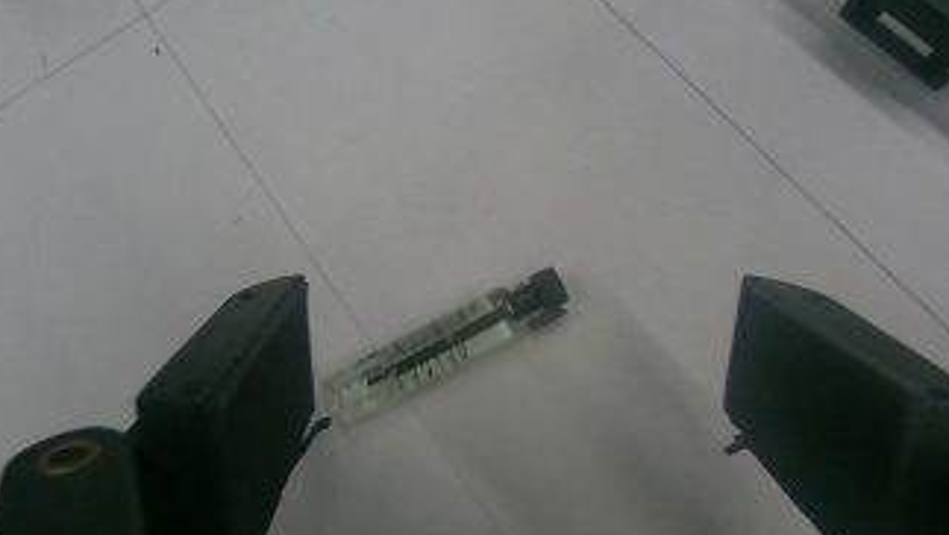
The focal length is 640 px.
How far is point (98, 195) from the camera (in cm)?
15.4
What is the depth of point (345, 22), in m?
0.161
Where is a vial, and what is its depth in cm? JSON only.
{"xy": [406, 365], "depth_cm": 12.9}
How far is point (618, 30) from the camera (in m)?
0.151
